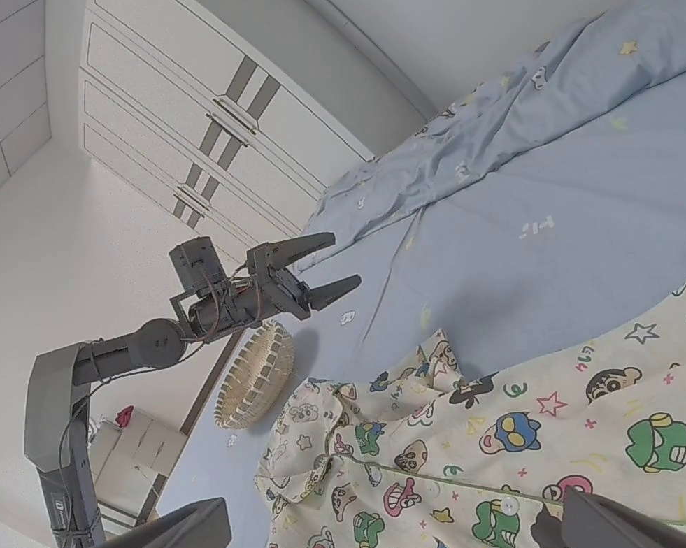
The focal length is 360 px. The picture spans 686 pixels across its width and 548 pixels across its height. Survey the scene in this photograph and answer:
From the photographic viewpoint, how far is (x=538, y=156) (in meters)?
0.547

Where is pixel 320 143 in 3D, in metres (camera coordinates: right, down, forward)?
(-0.102, -0.556, 1.530)

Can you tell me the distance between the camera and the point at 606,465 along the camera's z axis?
0.191 meters

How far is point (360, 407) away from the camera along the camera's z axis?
48.3 cm

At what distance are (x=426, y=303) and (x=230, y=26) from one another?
4.362 ft

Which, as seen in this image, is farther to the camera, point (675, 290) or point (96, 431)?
point (96, 431)

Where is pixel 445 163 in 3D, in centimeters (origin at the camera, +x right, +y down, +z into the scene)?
(21.1, -23.7, 73.9)

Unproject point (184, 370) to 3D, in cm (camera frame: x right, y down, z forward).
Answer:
(-137.8, 79.2, 293.3)

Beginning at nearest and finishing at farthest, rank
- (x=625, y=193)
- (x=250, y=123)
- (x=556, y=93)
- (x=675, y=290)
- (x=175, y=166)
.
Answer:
(x=675, y=290) → (x=625, y=193) → (x=556, y=93) → (x=250, y=123) → (x=175, y=166)

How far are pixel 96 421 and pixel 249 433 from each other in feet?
9.418

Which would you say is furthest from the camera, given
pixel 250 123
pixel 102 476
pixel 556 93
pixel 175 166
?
pixel 102 476

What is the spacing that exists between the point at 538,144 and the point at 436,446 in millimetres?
529

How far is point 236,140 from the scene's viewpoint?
1696mm

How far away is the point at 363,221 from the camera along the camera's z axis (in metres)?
0.982

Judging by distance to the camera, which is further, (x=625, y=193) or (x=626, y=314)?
(x=625, y=193)

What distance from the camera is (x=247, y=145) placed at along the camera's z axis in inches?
66.68

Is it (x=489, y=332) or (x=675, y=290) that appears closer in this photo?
(x=675, y=290)

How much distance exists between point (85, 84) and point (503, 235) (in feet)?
7.528

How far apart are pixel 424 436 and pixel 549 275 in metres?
0.228

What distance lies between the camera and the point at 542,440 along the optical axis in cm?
24.6

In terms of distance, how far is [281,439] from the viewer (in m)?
0.548

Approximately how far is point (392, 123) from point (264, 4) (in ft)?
2.479

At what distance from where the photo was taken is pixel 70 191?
249.0cm
